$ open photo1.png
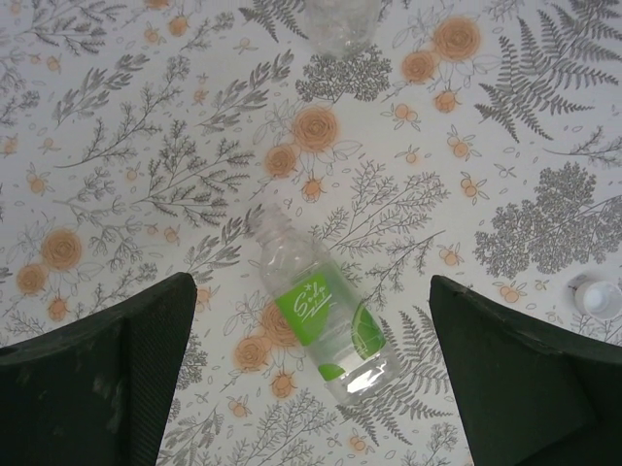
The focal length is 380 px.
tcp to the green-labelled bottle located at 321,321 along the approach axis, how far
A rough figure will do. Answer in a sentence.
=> To be level with the green-labelled bottle located at 321,321, the gripper must still advance 47 millimeters.
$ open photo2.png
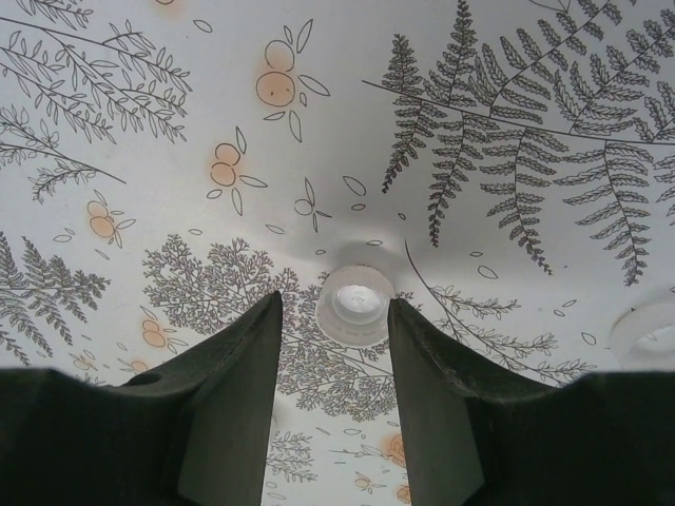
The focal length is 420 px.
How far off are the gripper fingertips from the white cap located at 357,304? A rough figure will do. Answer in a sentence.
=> Distance from the claw tips to the white cap located at 357,304 is estimated at 21 millimeters.
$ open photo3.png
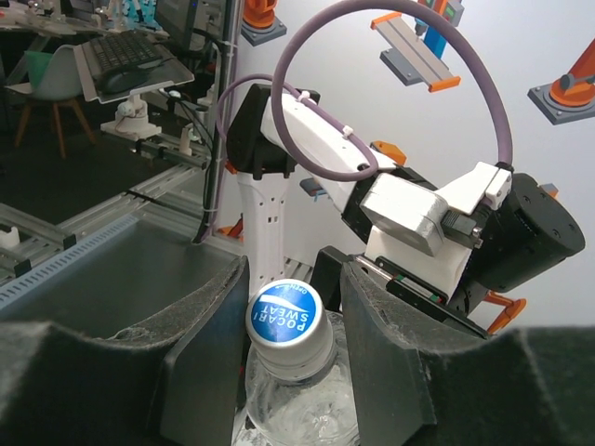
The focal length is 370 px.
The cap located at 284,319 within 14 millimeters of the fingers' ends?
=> no
